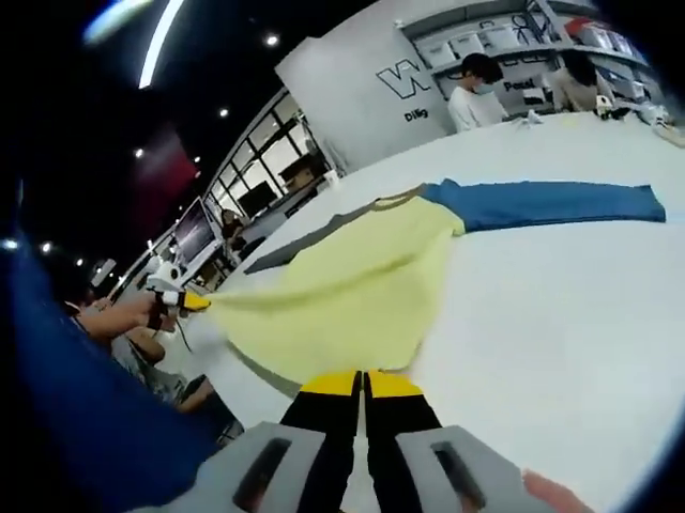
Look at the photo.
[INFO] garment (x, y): (x=353, y=289)
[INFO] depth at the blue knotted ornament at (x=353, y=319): Blue knotted ornament not found.
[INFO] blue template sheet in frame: Nope.
